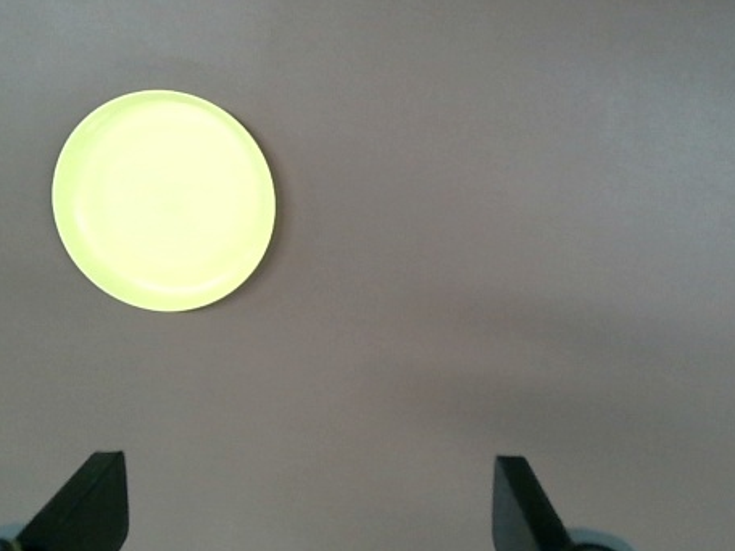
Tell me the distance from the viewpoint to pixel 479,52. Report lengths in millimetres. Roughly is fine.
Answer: 503
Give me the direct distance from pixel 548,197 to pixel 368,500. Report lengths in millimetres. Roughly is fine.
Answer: 316
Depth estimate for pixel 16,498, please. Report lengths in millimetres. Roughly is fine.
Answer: 574
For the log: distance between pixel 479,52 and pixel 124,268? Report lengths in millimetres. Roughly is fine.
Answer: 349
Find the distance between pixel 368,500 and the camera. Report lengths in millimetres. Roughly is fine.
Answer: 581
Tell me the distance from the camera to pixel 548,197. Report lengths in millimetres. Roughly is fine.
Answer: 528
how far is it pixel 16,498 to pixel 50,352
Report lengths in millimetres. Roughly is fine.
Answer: 147
